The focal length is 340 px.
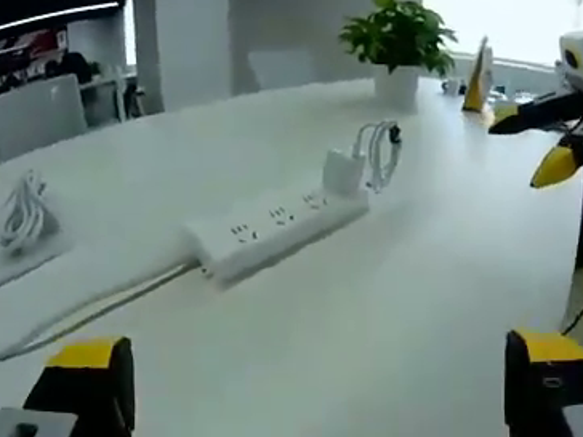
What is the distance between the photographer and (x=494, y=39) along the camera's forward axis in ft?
5.74

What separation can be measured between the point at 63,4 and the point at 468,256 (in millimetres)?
5881

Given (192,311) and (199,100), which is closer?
(192,311)

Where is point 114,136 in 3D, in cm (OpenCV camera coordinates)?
(-48.2, -20.7, 80.9)

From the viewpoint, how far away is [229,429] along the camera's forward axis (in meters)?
0.17

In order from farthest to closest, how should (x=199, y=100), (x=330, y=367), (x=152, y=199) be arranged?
(x=199, y=100) > (x=152, y=199) > (x=330, y=367)

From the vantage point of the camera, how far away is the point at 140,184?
502mm

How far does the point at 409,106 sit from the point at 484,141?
1.212ft

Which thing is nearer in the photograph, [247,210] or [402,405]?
[402,405]

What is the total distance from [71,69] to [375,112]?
173.8 centimetres

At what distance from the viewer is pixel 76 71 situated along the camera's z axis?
154.1 centimetres

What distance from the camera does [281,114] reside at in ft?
2.85

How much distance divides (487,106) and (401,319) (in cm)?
99.8

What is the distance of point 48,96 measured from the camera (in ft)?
2.96

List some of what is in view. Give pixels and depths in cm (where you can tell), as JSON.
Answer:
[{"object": "yellow bottle", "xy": [478, 77], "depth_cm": 84.2}, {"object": "white power strip", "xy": [273, 228], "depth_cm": 32.5}, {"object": "bundled white cable", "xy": [24, 210]}, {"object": "white desk", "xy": [394, 327], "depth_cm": 23.5}, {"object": "coiled cable", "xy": [373, 157]}, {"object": "potted plant", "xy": [398, 47], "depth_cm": 83.9}]

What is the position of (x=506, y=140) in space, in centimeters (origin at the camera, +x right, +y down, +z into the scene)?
(46.9, -16.1, 61.7)

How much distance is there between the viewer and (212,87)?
2.79 m

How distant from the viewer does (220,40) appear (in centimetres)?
262.6
